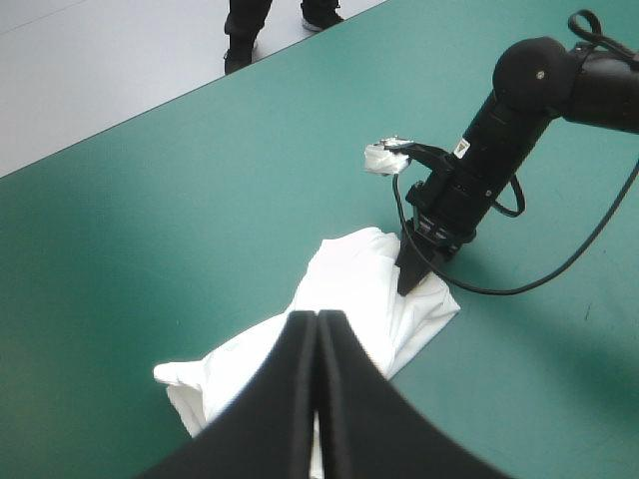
<question>the spot at pixel <289, 407> vs the spot at pixel <451, 222>, which is further away</question>
<answer>In terms of distance to the camera, between the spot at pixel <289, 407> and the spot at pixel <451, 222> the larger belongs to the spot at pixel <451, 222>.</answer>
<question>the spot at pixel <494, 132> vs the spot at pixel <408, 261>, which is further away</question>
<answer>In terms of distance to the camera, between the spot at pixel <494, 132> and the spot at pixel <408, 261> the larger belongs to the spot at pixel <408, 261>.</answer>
<question>the spot at pixel <561, 46> vs the spot at pixel <238, 274>, which is further away</question>
<answer>In terms of distance to the camera, between the spot at pixel <561, 46> and the spot at pixel <238, 274> the larger belongs to the spot at pixel <238, 274>.</answer>
<question>How far does the camera sit from the spot at pixel <173, 144>?</question>
<answer>The distance between the lens and the spot at pixel <173, 144> is 63.4 cm.</answer>
